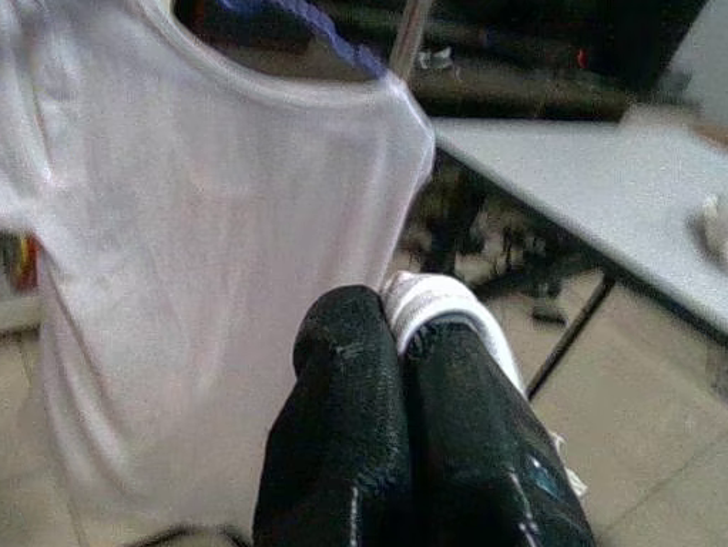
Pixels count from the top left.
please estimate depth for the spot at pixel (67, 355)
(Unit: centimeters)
59 cm.
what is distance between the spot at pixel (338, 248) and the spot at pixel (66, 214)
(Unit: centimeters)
24 cm.
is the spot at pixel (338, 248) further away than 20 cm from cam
Yes.
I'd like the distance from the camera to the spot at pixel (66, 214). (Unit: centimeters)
49 cm.
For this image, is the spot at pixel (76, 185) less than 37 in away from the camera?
Yes.
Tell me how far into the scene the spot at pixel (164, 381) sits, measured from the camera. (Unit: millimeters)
601 mm.
